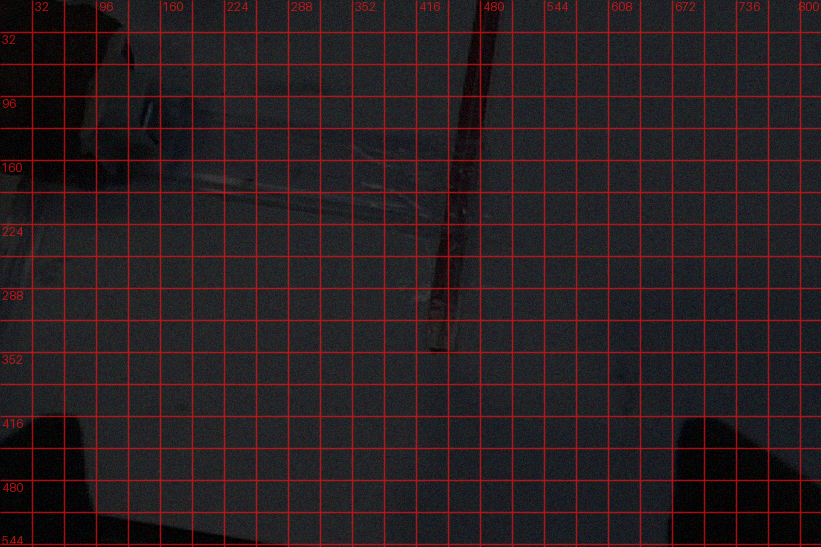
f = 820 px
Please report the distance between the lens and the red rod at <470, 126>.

about 33.6cm

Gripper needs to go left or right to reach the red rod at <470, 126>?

right

